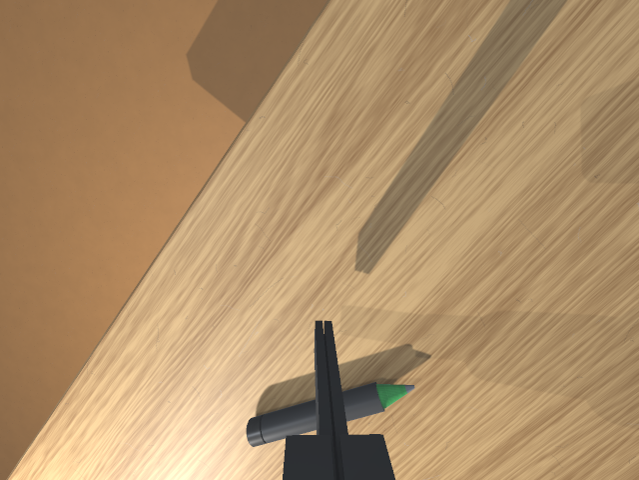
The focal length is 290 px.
Along the gripper's pointing direction, how far is the fingertip plane from pixel (310, 200)? Tell me briefly.
Something like 1.1in.

Looking at this frame, how far are the fingertips from pixel (81, 397)? Tell me briefly.
7.8in away.

Say whether the marker is left of the gripper.
Yes

Where do I need to move, side to side and up and down, to be pointing at pixel (310, 200)? Tell me briefly.
Move the gripper 0.3in to the left and 3.0in up.

